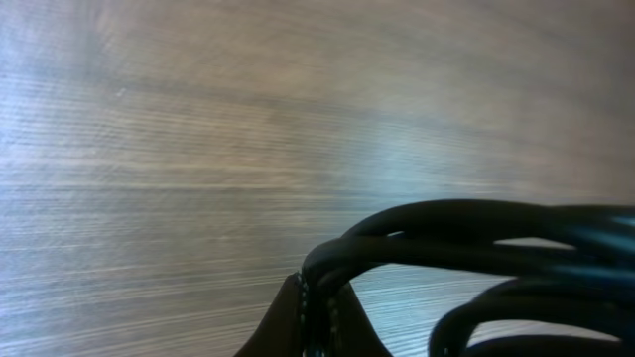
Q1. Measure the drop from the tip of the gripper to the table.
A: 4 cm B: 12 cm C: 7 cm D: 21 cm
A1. B

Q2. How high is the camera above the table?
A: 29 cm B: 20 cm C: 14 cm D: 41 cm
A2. B

